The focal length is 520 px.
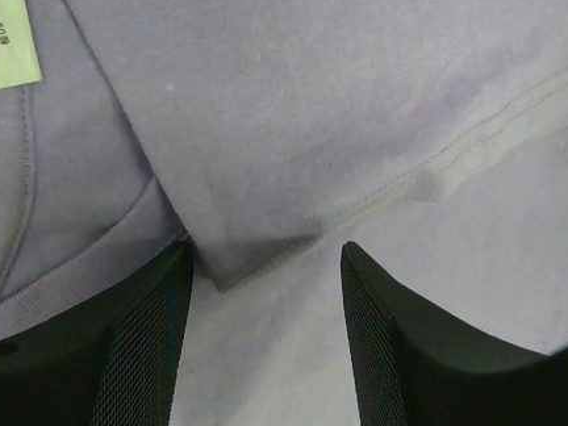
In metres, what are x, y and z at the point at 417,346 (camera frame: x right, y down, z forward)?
(0.020, 0.020, 0.077)

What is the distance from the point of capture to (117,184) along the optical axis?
0.456 ft

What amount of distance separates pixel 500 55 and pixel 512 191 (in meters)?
0.057

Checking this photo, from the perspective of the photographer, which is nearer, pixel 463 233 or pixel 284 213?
pixel 284 213

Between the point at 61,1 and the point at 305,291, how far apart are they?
0.113m

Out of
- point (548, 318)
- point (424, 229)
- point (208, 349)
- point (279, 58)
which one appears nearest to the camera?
point (279, 58)

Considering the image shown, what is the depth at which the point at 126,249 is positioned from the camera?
145 millimetres

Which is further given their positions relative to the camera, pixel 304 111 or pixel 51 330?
pixel 304 111

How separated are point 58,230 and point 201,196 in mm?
39

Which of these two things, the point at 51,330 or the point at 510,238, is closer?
the point at 51,330

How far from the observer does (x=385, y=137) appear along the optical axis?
0.525 ft

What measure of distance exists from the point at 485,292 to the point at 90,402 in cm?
18.3

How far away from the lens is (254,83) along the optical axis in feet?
0.462

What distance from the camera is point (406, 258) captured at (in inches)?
7.54

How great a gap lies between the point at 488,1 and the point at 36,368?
16.5 cm

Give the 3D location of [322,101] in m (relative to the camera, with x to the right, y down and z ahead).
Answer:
(0.011, -0.033, 0.150)

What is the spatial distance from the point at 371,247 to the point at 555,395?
0.145m

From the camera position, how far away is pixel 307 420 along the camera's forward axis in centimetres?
19.8

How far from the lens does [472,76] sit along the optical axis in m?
0.168

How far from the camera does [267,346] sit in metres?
0.179

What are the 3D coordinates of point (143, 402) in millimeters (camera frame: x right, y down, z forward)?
(-27, 37, 101)

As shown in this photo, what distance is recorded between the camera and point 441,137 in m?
0.167

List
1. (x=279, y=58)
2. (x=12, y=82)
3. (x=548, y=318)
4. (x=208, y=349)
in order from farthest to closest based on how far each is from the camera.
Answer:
(x=548, y=318) → (x=208, y=349) → (x=279, y=58) → (x=12, y=82)
